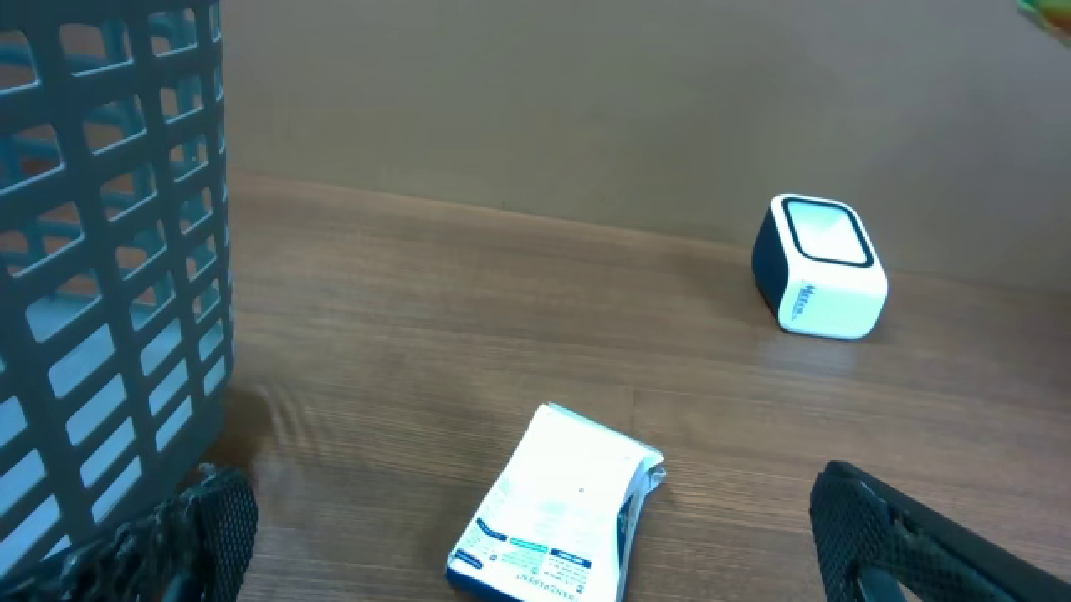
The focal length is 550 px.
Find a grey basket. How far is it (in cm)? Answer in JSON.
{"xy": [117, 315], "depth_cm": 18.8}
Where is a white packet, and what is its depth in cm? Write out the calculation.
Location: (544, 544)
Edge pixels: (490, 488), (629, 550)
Apparent size = √((629 - 490)² + (550 - 488)²) = 152 px
Real size ≈ 7.3 cm
Distance from the camera = focal length × real size / apparent size = 550 × 7.3 / 152 = 26.4 cm
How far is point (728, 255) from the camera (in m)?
0.598
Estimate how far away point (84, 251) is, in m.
0.166
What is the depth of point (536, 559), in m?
0.244
